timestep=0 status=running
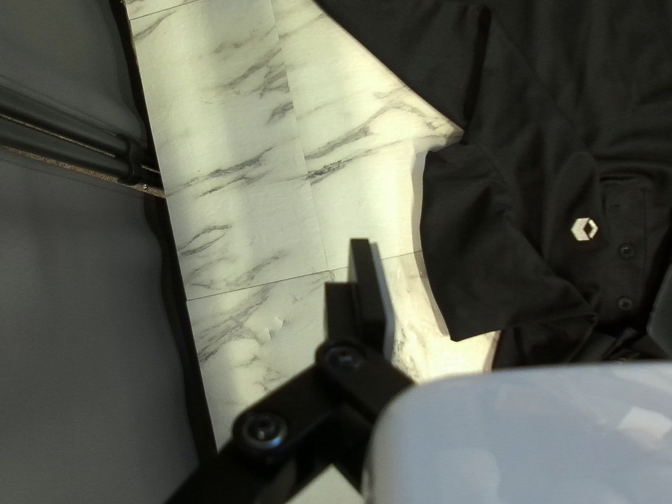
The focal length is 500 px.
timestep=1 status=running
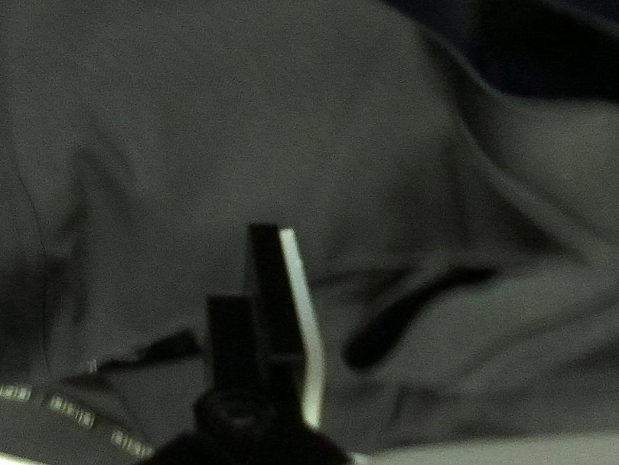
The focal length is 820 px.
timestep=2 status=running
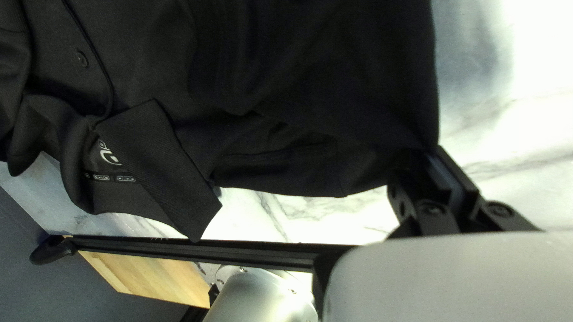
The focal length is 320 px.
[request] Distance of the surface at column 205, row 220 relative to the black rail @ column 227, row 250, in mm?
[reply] It's about 65 millimeters.
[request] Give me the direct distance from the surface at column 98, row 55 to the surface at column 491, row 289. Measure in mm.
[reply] ~275 millimeters
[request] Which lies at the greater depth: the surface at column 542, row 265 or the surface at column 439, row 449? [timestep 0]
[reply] The more distant is the surface at column 542, row 265.
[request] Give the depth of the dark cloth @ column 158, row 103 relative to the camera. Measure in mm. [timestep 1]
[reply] It's 239 millimeters away.
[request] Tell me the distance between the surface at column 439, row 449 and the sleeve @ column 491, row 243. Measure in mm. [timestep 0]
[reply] Around 414 millimeters, point to point.
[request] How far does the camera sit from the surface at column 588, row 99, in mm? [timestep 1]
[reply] It's roughly 230 millimeters from the lens.
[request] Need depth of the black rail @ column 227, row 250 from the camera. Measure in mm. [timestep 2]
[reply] It's roughly 335 millimeters from the lens.
